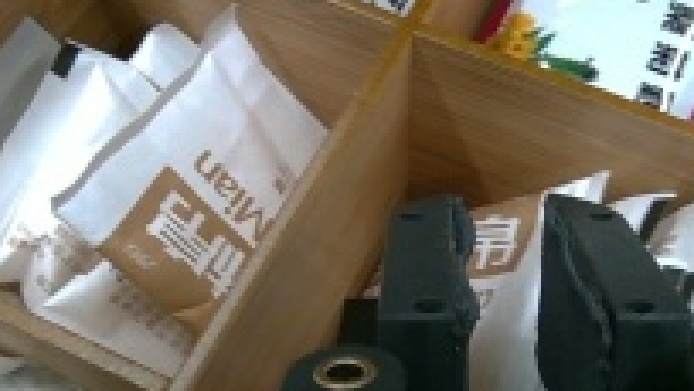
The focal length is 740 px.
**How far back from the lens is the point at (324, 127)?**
6.1 inches.

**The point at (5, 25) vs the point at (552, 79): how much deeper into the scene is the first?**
1.0 inches.

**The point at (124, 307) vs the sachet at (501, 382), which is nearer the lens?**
The sachet at (501, 382).

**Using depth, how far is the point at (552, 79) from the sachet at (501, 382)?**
1.9 inches.

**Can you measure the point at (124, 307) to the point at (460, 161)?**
2.6 inches.

